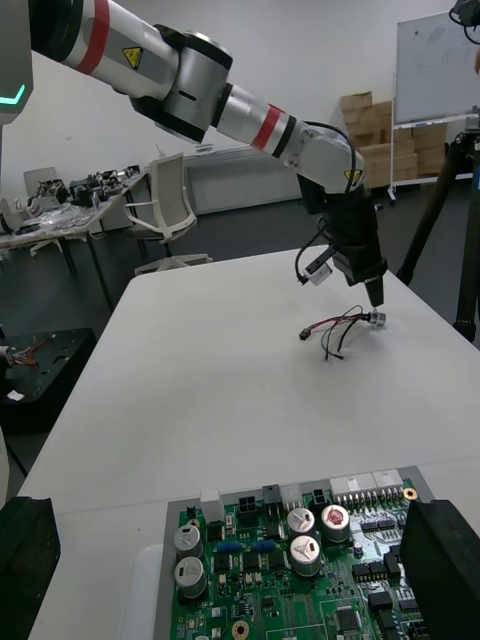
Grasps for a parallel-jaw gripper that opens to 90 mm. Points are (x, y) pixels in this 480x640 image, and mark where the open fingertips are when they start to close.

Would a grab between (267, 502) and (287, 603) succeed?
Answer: No

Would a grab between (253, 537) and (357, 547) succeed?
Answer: No

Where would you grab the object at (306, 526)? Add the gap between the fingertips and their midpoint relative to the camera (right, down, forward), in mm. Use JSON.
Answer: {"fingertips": [[293, 489], [315, 618]], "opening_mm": 83, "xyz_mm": [44, 144, 252]}

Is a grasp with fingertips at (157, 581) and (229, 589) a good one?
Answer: Yes

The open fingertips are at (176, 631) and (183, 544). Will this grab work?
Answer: No

